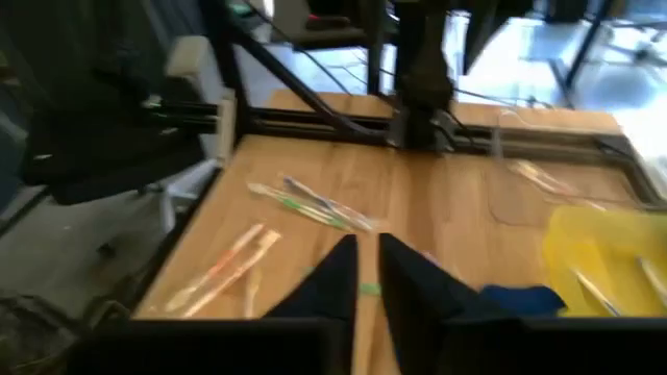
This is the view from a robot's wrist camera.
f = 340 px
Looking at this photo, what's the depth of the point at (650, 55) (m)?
2.62 m.
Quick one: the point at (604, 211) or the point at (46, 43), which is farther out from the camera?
The point at (46, 43).
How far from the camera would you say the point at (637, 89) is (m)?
2.31 m.
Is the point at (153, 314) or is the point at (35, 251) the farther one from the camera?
The point at (35, 251).
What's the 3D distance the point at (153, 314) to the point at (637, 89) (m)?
3.07 m.
